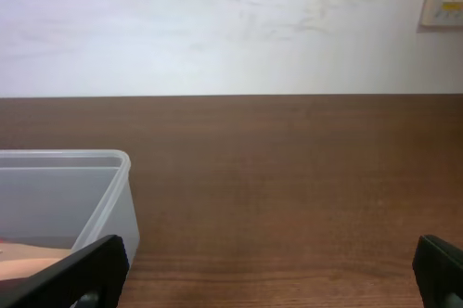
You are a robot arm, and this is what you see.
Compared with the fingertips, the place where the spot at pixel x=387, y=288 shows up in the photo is lower.
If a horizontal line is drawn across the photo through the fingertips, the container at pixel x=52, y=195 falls above it.
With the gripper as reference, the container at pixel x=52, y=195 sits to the left.
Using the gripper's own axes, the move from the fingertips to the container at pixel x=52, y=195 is 20.2 cm left, 9.2 cm down and 16.0 cm forward.
